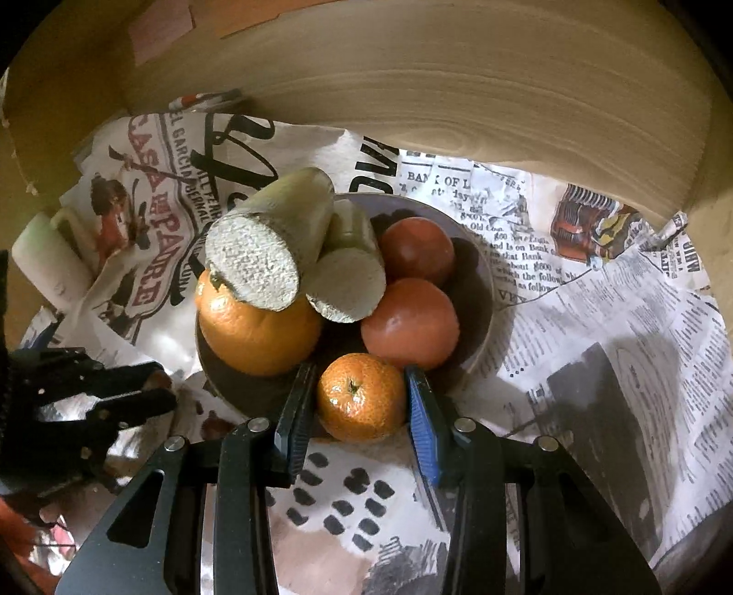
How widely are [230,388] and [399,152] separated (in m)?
0.254

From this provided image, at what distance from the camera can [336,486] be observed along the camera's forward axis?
118 mm

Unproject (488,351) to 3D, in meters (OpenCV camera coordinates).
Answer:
(0.075, 0.028, 0.151)

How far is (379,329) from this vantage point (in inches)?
4.84

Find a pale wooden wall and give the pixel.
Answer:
(458, 82)

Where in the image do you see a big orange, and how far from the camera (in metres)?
(257,330), 0.116 metres

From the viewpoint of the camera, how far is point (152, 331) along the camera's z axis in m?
0.194

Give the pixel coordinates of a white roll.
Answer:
(50, 261)

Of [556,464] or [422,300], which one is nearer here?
[556,464]

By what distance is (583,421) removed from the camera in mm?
114

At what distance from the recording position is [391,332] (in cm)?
12.1

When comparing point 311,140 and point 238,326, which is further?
point 311,140

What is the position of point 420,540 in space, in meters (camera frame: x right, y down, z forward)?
(0.029, 0.111, 0.095)

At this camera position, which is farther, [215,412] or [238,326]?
[215,412]

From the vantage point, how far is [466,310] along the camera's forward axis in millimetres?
155

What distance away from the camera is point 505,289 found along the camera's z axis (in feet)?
0.595

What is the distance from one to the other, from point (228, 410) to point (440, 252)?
15.7cm

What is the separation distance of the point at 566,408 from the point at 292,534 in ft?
0.531

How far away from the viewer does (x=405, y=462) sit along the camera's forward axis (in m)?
0.122

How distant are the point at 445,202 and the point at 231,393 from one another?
0.236 m
